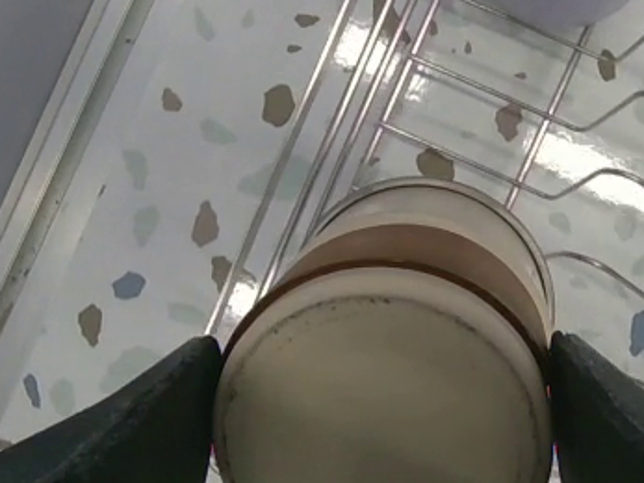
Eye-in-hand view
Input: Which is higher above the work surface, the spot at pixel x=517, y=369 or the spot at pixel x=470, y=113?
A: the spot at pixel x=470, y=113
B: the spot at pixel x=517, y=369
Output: B: the spot at pixel x=517, y=369
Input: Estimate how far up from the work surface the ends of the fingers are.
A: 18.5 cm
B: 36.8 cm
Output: A: 18.5 cm
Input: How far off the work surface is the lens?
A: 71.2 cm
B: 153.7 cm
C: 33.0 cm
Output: C: 33.0 cm
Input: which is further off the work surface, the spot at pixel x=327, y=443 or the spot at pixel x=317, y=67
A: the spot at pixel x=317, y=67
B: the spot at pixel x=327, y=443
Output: B: the spot at pixel x=327, y=443
